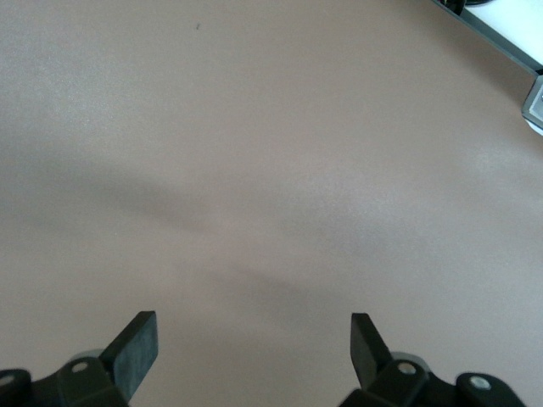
- Work out how far the surface at (x=405, y=142) is from the surface at (x=374, y=298). (Unit: inches) Just the number.
= 6.0
- whats closer to the camera the surface at (x=168, y=253) or the surface at (x=374, y=298)
= surface at (x=168, y=253)
- Please report the distance between the lens and the surface at (x=405, y=142). (Unit: inches) Just the number.
= 11.9
- Compare the depth of the surface at (x=122, y=142) and the surface at (x=365, y=257). Which is farther?
= surface at (x=365, y=257)
- Estimate the true distance between the surface at (x=365, y=257) and the surface at (x=122, y=142). (Unit: inches) Just the number.
= 9.3
